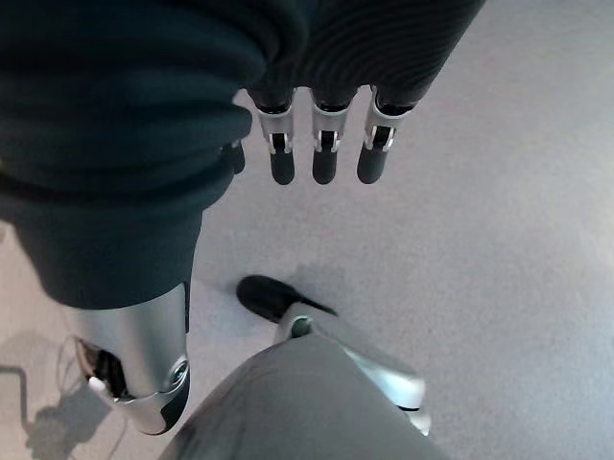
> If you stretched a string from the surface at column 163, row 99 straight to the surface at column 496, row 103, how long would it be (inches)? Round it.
Around 29 inches.
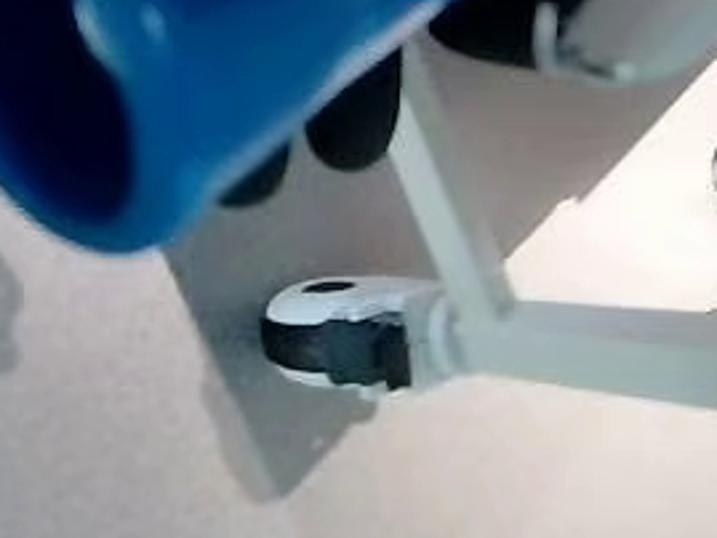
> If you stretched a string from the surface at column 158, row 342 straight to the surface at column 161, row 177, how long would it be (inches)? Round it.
Around 21 inches.
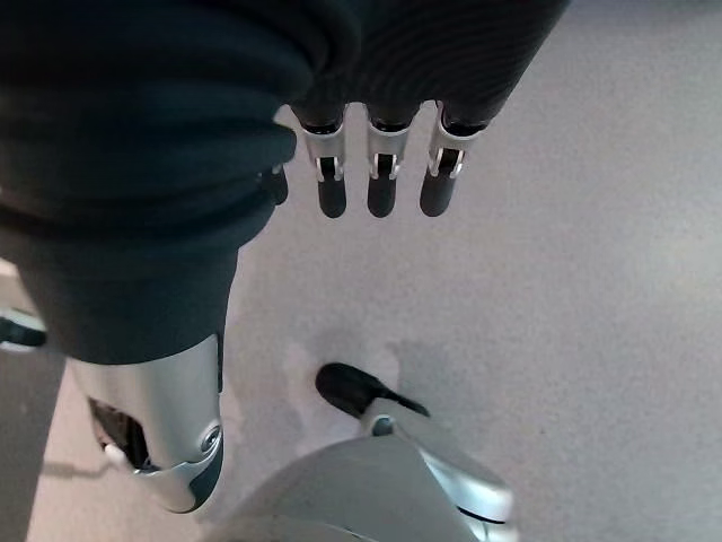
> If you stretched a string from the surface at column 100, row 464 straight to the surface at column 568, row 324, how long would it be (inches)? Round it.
Around 32 inches.
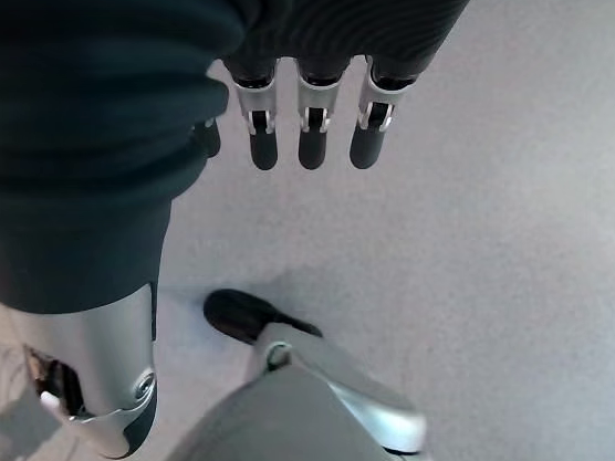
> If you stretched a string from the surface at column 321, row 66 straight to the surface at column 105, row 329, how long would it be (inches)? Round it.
Around 5 inches.
